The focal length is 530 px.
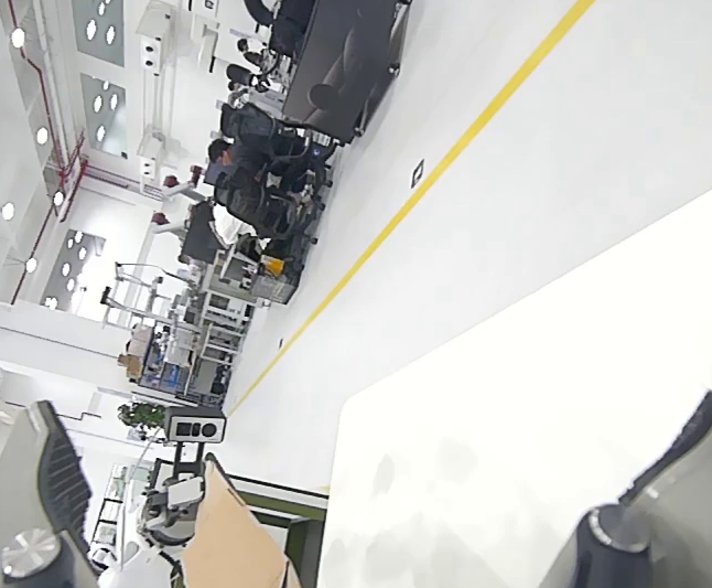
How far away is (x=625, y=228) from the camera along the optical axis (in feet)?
4.270

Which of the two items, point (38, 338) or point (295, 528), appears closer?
point (295, 528)

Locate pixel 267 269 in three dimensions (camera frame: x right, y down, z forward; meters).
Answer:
(-0.705, -0.184, 4.151)

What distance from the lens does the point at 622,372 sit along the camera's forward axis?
0.359m

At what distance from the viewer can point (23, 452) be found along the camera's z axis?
0.325ft

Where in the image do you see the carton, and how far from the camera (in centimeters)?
[232,581], 34.8 centimeters

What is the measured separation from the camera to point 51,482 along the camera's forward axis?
0.315 feet

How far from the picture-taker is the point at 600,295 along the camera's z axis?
40.8 cm

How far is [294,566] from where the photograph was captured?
1.315 metres

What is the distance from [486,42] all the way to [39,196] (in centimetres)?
610.0

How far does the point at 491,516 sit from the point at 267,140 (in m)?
3.658

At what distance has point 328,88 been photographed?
126.27 inches

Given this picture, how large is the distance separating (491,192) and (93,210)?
595.4 centimetres

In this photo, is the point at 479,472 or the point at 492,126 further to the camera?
the point at 492,126

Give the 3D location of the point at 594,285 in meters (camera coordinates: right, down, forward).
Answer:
(0.188, -0.007, 0.417)

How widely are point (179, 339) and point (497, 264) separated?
4124 mm

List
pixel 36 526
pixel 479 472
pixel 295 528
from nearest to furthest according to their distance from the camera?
pixel 36 526 < pixel 479 472 < pixel 295 528

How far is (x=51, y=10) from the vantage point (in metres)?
6.262
